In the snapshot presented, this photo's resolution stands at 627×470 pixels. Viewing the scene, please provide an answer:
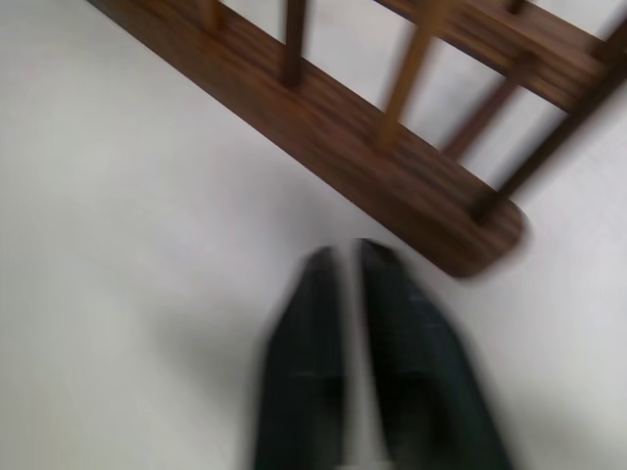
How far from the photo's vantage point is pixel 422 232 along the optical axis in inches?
4.38

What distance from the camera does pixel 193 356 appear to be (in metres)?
0.102

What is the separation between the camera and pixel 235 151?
0.135 meters

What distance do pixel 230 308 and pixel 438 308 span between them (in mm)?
59

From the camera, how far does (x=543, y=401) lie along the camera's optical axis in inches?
4.05

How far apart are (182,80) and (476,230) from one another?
0.118 metres

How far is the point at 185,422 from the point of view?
0.314 ft

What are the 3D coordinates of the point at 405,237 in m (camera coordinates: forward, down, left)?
(0.116, 0.001, -0.029)

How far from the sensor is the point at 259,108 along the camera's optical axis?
0.130 metres

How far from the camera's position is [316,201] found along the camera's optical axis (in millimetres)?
128

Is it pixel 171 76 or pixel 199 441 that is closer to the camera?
pixel 199 441

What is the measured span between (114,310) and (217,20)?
97 millimetres

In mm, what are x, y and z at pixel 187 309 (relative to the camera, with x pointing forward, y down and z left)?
(109, 21, 34)

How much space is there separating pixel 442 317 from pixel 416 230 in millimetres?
46

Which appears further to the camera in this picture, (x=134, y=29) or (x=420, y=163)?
(x=134, y=29)

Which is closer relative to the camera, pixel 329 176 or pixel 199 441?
pixel 199 441

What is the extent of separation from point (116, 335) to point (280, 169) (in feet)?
0.234

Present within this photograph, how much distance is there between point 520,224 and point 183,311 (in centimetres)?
9.8

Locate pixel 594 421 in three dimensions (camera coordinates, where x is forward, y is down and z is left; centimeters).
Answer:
(10.3, 5.0, -7.7)

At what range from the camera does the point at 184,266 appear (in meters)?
0.115

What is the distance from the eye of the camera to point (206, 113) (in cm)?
14.1
